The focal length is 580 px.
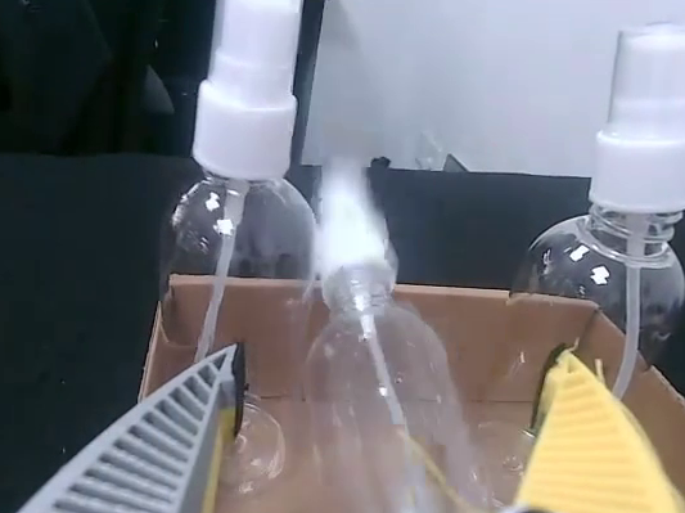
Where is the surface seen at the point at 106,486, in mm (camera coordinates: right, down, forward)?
(-34, 33, 83)

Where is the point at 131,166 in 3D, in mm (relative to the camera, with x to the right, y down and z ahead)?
(-136, -58, 371)

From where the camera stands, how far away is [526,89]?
3.775ft

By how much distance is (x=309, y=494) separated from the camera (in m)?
0.186

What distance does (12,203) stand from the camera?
0.309 meters

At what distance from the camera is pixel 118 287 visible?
26.5 centimetres

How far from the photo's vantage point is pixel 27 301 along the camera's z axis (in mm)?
246

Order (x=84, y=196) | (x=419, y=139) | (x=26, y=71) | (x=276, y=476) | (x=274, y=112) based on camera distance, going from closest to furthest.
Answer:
(x=274, y=112), (x=276, y=476), (x=84, y=196), (x=26, y=71), (x=419, y=139)

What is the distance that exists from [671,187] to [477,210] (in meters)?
0.277

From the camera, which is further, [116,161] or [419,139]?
[419,139]

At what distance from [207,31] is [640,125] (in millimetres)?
1532

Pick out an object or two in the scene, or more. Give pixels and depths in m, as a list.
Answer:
- plain white wall (490, 68): 1.248 m

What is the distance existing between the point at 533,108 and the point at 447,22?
383 millimetres

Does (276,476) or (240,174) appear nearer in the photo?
(240,174)

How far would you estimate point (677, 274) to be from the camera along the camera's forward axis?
154 millimetres

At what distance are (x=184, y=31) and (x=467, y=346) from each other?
1.508 metres

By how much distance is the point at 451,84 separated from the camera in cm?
138.8

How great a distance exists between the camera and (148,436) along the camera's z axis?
0.093 metres
